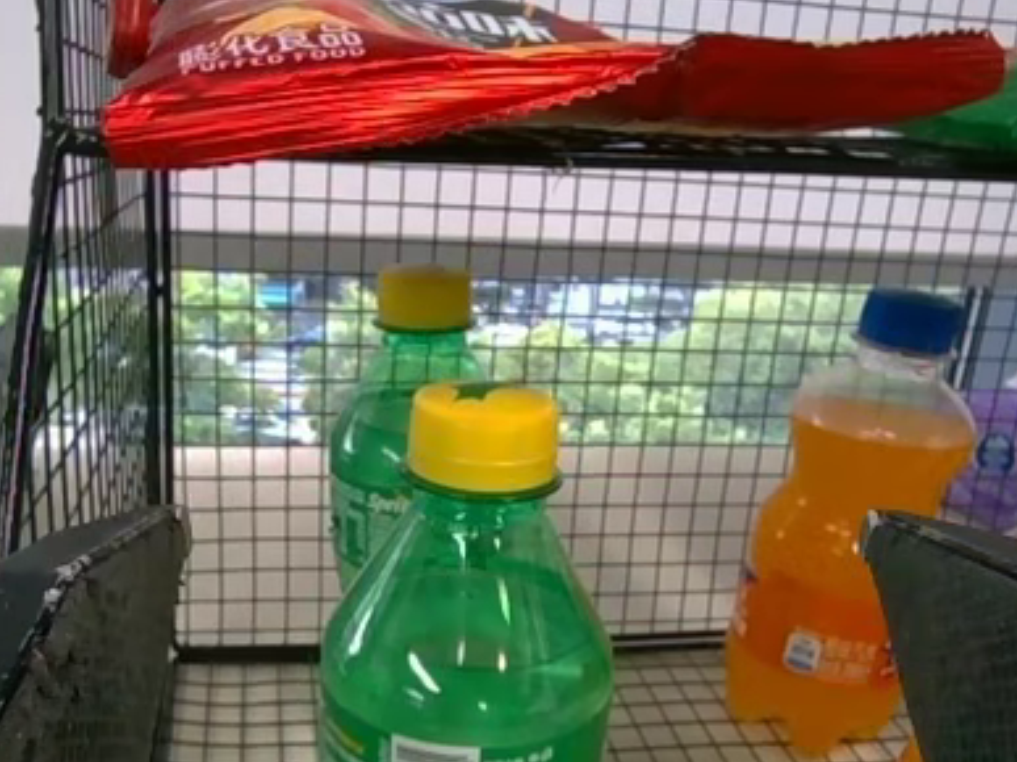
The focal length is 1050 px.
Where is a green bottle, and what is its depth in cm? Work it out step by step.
Pixel: (466, 742)
Edges: (323, 731), (604, 736)
Size in pixels = √((604 − 323)² + (736 − 731)²) = 281 px
Real size ≈ 5.7 cm
Depth = focal length × real size / size in pixels = 1050 × 5.7 / 281 = 21.3 cm
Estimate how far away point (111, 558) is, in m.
0.083
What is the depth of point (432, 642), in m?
0.202
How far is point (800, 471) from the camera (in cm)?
34.4
